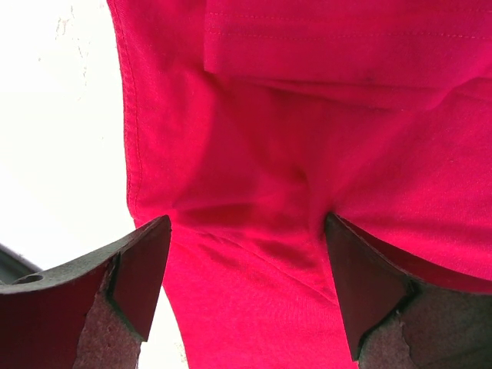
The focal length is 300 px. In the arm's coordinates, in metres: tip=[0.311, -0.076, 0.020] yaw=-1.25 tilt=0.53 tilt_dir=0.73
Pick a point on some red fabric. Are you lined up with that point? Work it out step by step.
Red fabric: pixel (275, 113)
Going straight down, the gripper lands at: (250, 217)
Error right in the image ≈ 0.011 m
Error up in the image ≈ 0.052 m
Image right, in the arm's axes = (cos(yaw), sin(yaw)) = (cos(-1.25), sin(-1.25)) = (0.315, -0.949)
Image up, in the arm's axes = (-sin(yaw), cos(yaw)) = (0.949, 0.315)
Move = error right × image right + error up × image up = 0.011 × (0.315, -0.949) + 0.052 × (0.949, 0.315) = (0.053, 0.006) m
New position = tip + move = (0.311, -0.076) + (0.053, 0.006) = (0.364, -0.070) m
Length of the move = √(0.053² + 0.006²) = 0.053 m
Lined up (within 0.02 m)? 0.053 ≥ 0.02, so no
